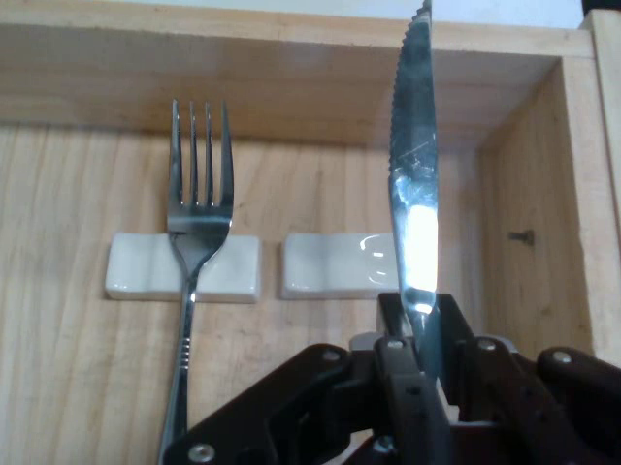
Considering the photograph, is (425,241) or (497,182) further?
(497,182)

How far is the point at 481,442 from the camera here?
107mm

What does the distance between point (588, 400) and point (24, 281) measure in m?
0.274

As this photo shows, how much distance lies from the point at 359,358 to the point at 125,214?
21.4 cm

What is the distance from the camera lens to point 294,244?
301 mm

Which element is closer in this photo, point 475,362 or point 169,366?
point 475,362

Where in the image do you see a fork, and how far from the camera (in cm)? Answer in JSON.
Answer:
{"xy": [197, 218], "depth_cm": 29.6}

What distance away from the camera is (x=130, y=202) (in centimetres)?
32.3

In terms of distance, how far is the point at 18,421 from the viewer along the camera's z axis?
28.2 cm

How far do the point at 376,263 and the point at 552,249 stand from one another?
0.083 metres

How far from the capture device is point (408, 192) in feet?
0.575

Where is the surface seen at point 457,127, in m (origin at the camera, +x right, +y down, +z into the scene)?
(0.078, -0.056, 0.316)

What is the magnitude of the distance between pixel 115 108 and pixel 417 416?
26.2 cm

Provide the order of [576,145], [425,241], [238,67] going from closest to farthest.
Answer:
[425,241] → [576,145] → [238,67]

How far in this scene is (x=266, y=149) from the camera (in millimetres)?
337

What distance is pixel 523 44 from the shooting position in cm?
25.8

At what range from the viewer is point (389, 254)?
29.9 centimetres

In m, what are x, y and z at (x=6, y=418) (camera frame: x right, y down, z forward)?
(-0.146, 0.089, 0.283)
